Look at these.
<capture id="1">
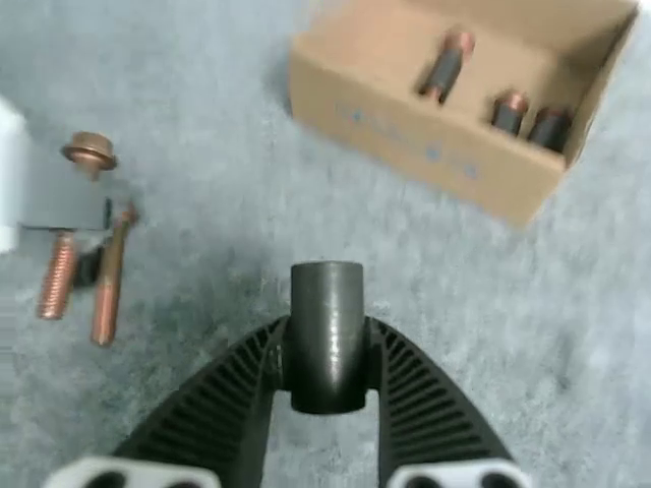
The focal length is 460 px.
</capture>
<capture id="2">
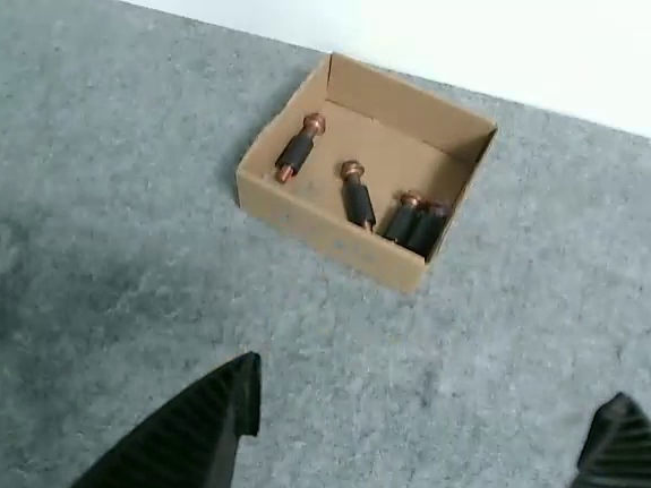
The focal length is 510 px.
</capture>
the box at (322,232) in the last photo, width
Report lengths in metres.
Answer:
0.159 m
